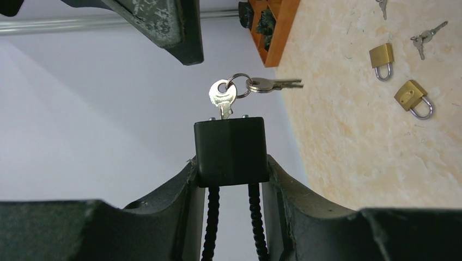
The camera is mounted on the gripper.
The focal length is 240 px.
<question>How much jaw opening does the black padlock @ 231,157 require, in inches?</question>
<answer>That'd be about 1.3 in.</answer>
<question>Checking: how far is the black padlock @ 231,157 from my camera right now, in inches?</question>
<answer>It's about 4.2 in away.</answer>
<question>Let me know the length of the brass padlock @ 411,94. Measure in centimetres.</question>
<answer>I'd guess 5.7 cm.</answer>
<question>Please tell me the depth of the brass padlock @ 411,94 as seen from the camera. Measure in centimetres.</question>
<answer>About 34.0 cm from the camera.</answer>
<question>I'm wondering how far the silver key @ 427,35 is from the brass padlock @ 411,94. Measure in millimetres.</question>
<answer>They're about 81 mm apart.</answer>
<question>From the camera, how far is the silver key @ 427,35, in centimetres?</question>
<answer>It's 31.6 cm away.</answer>
